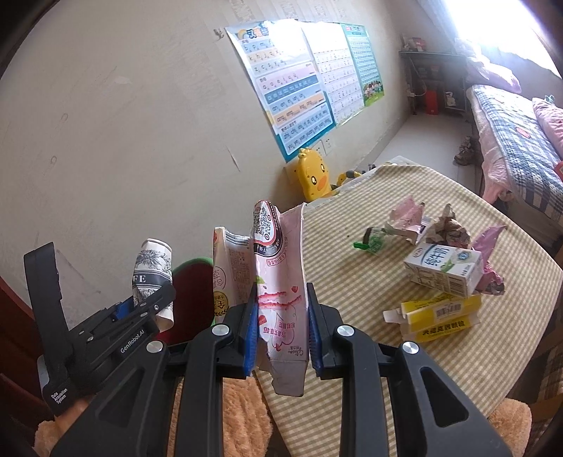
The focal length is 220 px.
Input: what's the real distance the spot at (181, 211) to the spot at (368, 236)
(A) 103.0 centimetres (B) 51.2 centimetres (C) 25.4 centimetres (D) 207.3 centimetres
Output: B
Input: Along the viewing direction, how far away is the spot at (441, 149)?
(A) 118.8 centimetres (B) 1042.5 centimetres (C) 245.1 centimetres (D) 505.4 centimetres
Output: A
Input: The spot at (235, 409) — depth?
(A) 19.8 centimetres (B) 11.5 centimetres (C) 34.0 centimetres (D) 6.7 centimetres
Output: A
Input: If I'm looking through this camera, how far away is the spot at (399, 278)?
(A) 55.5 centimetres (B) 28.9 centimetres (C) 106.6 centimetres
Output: B
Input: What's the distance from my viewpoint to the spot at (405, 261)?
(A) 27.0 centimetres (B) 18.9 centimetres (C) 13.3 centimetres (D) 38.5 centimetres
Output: A
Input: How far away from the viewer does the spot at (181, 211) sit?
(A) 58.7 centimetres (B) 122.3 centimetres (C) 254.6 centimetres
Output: A
